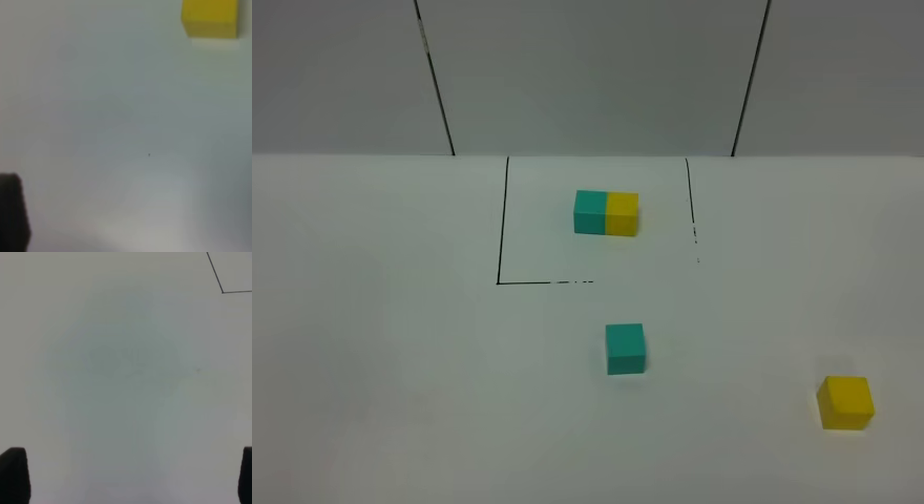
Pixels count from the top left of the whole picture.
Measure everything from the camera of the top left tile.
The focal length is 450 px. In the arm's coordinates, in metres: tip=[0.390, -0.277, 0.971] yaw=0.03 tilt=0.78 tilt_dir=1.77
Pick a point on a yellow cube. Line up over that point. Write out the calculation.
Yellow cube: pixel (210, 3)
Where the gripper would land: (234, 225)
Gap right in the picture ~ -0.009 m
Gap up in the picture ~ 0.152 m
Picture right, in the arm's axes = (cos(yaw), sin(yaw)) = (cos(0.03), sin(0.03)) = (1.000, 0.030)
Picture up, in the arm's axes = (-sin(yaw), cos(yaw)) = (-0.030, 1.000)
Move = gap right * picture right + gap up * picture up = -0.009 * (1.000, 0.030) + 0.152 * (-0.030, 1.000) = (-0.014, 0.152) m
Goal = tip + move = (0.390, -0.277) + (-0.014, 0.152) = (0.376, -0.125) m
Length of the move = sqrt((-0.014)**2 + 0.152**2) = 0.153 m
Lined up already (within 0.02 m)? 0.153 >= 0.02, so no
